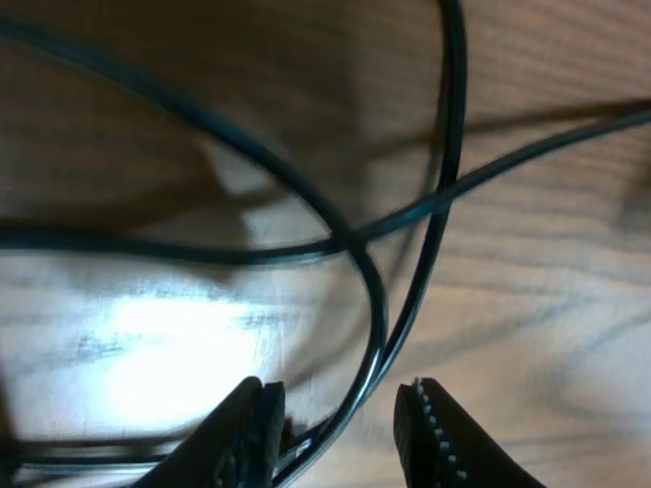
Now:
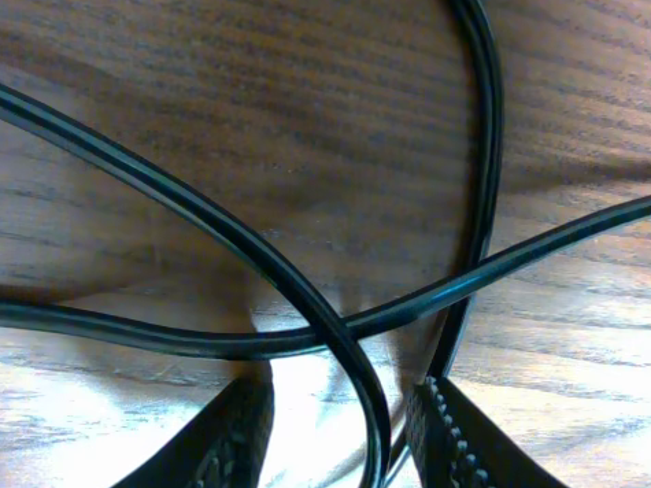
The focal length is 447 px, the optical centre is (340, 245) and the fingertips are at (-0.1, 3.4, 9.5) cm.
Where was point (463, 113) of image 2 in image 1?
[435, 69]
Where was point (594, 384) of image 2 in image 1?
[522, 283]
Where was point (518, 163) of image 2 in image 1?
[473, 109]
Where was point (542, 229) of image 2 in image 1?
[488, 160]
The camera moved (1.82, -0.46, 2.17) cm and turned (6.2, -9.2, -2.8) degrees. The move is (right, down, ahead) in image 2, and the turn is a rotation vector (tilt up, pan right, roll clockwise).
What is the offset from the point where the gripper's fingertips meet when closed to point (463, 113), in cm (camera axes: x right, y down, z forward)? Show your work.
In image 1: (435, 69)
Lens distortion: small
Without the rotation = (435, 69) rotated by (-6.2, 9.2, 2.8) degrees = (516, 122)
Disparity in x = 516 - 463 = 53 px
Pixels from centre = 516 - 340 = 176 px
Depth = (focal length * move right - pixels from centre * move ahead) / disparity = (447 * 1.82 - 176 * 2.17) / 53 = (813.54 - 381.92) / 53 = 431.62 / 53 = 8.1 cm
Right of the camera = (x - centre x) * depth / focal length = (463 - 340) * 8.1 / 447 = 2.2 cm
Down from the camera = (y - centre y) * depth / focal length = (113 - 245) * 8.1 / 447 = -2.4 cm
Offset = (right, down, depth) - fingertips = (2.2, -2.4, 8.1) - (-0.1, 3.4, 9.5) = (2.3, -5.8, -1.4) cm
Between the fingers? no
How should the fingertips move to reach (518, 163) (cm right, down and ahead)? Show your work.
In image 1: (473, 109)
Lens distortion: small
Without the rotation = (473, 109) rotated by (-6.2, 9.2, 2.8) degrees = (557, 162)
Disparity in x = 557 - 518 = 39 px
Pixels from centre = 557 - 340 = 217 px
Depth = (focal length * move right - pixels from centre * move ahead) / disparity = (447 * 1.82 - 217 * 2.17) / 39 = (813.54 - 470.89) / 39 = 342.65 / 39 = 8.8 cm
Right of the camera = (x - centre x) * depth / focal length = (518 - 340) * 8.8 / 447 = 3.5 cm
Down from the camera = (y - centre y) * depth / focal length = (163 - 245) * 8.8 / 447 = -1.6 cm
Offset = (right, down, depth) - fingertips = (3.5, -1.6, 8.8) - (-0.1, 3.4, 9.5) = (3.6, -5.0, -0.7) cm
Between the fingers? no
